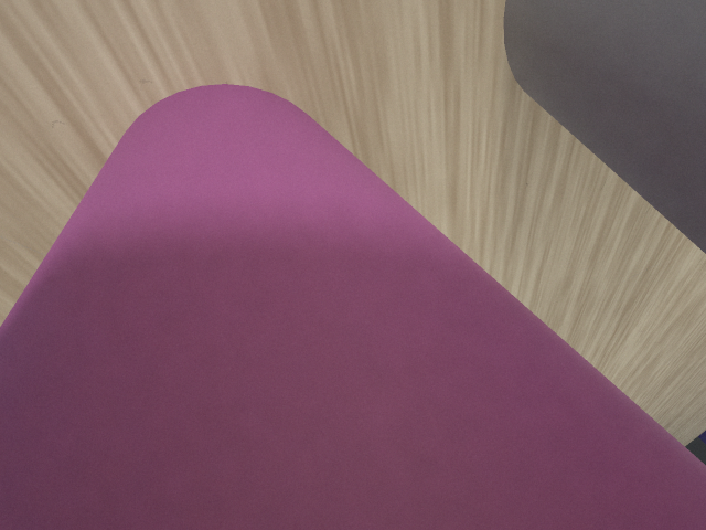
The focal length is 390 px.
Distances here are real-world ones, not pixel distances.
Checking: how far is pixel 477,48 from pixel 376,150?
29 mm
Checking: how far is pixel 516,233 from pixel 642,208?
55 mm
Checking: how far is the cup @ 299,358 from pixel 402,124?
79 mm
Checking: how far is pixel 591,360 from pixel 630,330?
27 mm
Which is nearest the camera out of pixel 376,150 and pixel 642,208?
pixel 376,150
Estimate depth: the cup @ 299,358.
19 mm
Tell me how far into the scene pixel 516,233 sits, measured from the camera.
128 mm
What's the camera depth reading for pixel 402,124?
88 mm
